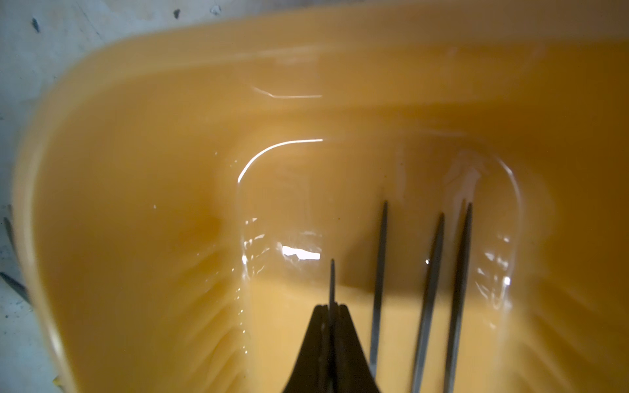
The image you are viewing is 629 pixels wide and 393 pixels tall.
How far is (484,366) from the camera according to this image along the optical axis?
108mm

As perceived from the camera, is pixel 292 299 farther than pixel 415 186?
Yes

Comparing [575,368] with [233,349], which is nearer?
[575,368]

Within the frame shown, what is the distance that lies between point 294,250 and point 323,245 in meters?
0.016

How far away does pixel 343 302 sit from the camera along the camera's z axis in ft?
0.371

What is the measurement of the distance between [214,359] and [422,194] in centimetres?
12.6

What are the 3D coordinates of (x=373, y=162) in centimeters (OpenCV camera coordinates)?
(2.2, -1.2, 9.4)

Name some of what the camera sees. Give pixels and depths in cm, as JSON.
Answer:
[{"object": "file", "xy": [333, 282], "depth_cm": 10.9}]

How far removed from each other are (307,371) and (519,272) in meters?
0.096

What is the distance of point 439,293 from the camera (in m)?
0.103

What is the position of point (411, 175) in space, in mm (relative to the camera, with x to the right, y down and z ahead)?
(37, -7, 93)

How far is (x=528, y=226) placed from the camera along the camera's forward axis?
90 millimetres

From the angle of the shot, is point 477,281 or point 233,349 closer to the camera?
point 477,281

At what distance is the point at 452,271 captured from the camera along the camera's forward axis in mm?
100

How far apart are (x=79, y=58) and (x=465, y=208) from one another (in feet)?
0.654

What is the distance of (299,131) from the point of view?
0.097m

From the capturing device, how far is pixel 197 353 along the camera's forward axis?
3.92 inches

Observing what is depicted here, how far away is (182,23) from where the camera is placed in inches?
3.91
